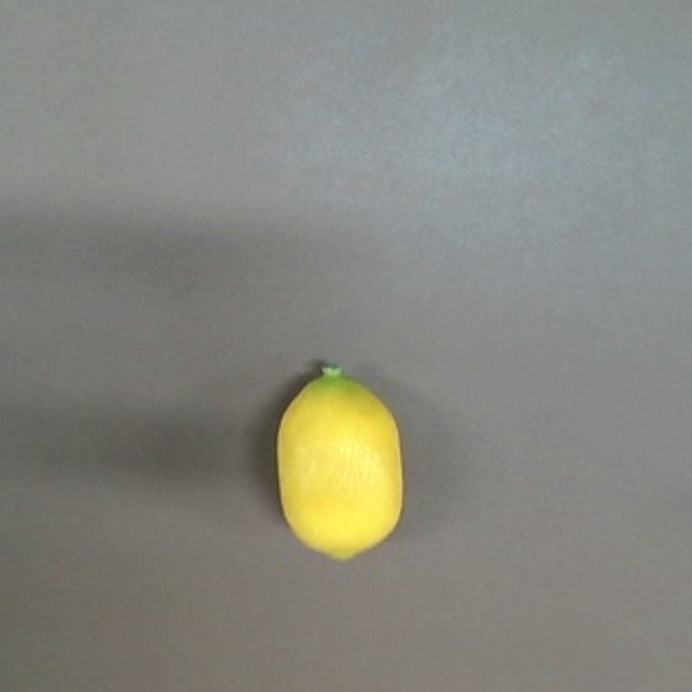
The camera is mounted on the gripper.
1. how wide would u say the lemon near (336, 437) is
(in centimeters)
roughly 5.7cm
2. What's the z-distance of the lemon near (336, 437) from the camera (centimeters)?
roughly 37.8cm
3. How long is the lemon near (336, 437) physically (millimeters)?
roughly 90mm
